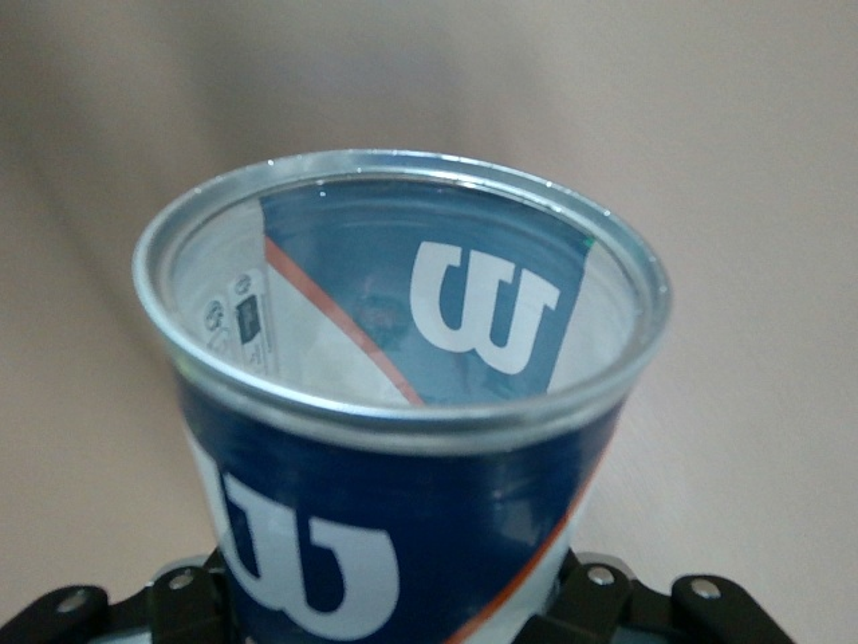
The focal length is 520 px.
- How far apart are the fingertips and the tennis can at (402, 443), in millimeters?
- Approximately 92 millimeters.
